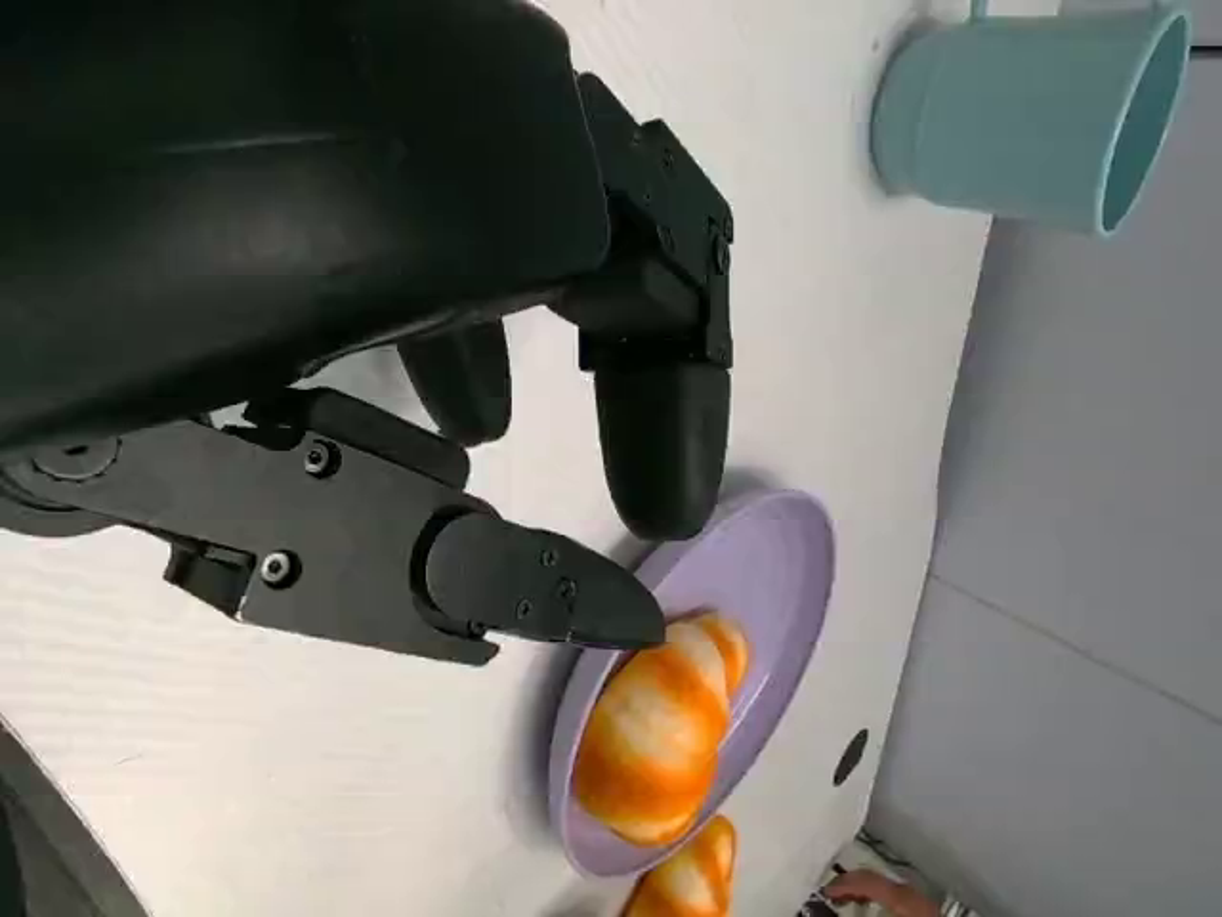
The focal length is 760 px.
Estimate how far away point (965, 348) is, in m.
0.504
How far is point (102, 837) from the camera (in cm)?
18.1
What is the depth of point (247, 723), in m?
0.199
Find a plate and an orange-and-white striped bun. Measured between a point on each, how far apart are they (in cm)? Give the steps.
Plate: at (760, 562), depth ≈ 37.3 cm
Orange-and-white striped bun: at (655, 730), depth ≈ 28.3 cm
Gap across the image ≈ 7.6 cm
Depth gap = 37.3 − 28.3 = 9.0 cm
Total distance = √(gap across the image² + depth gap²) = √(7.6² + 9.0²) = 11.8 cm
